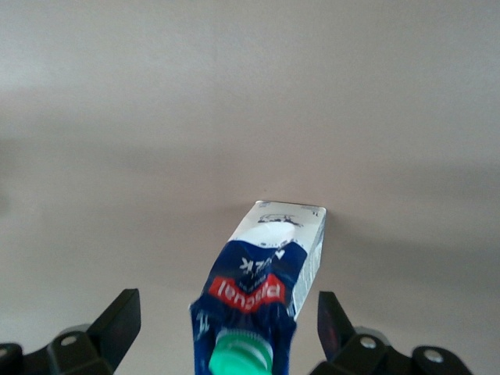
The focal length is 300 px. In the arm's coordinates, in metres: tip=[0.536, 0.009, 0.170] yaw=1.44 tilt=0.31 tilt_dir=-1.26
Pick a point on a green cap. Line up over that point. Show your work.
Green cap: at (242, 353)
Where the gripper would land: (250, 266)
Gap right in the image ≈ 0.013 m, after correcting for the viewing angle (in raw pixels, the point is left of the landing spot)
Gap up in the image ≈ -0.014 m
Image right, in the arm's axes = (cos(yaw), sin(yaw)) = (cos(1.44), sin(1.44)) = (0.130, 0.991)
Image up, in the arm's axes = (-sin(yaw), cos(yaw)) = (-0.991, 0.130)
Move = gap right · image right + gap up · image up = 0.013 · (0.130, 0.991) + (-0.014) · (-0.991, 0.130) = (0.016, 0.011) m
Goal = tip + move = (0.536, 0.009) + (0.016, 0.011) = (0.552, 0.020) m
Distance to move = √(0.016² + 0.011²) = 0.019 m
Lined up before moving (within 0.02 m)? 0.019 < 0.02, so yes
